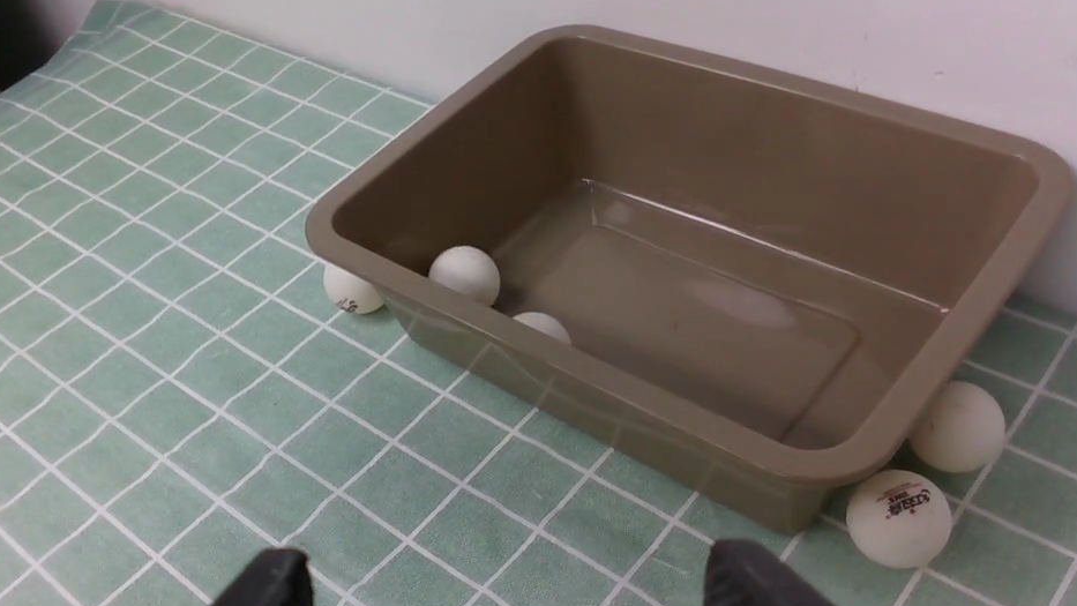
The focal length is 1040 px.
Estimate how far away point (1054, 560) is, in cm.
43.5
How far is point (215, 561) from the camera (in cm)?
50.5
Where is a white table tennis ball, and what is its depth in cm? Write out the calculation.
Position in the image: (896, 503)
Edges: (898, 470), (898, 568)
Apparent size = 568 - 470 = 98 px
True size: about 4.0 cm
Depth = focal length * true size / apparent size = 1040 * 4.0 / 98 = 42.4 cm
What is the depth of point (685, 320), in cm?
56.5
